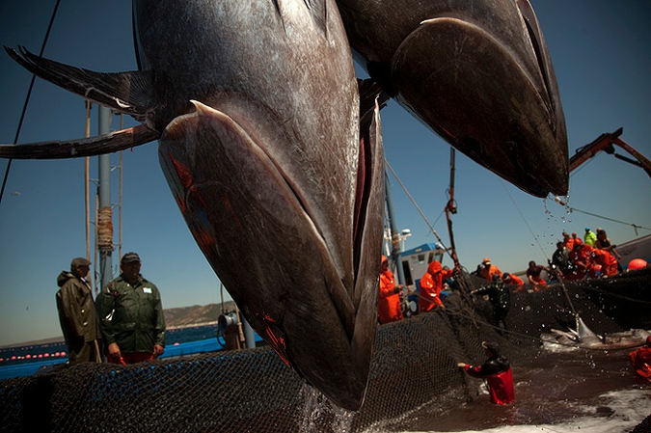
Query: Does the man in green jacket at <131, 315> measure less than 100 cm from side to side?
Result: yes
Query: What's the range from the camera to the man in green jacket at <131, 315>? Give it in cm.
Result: Its depth is about 475 cm.
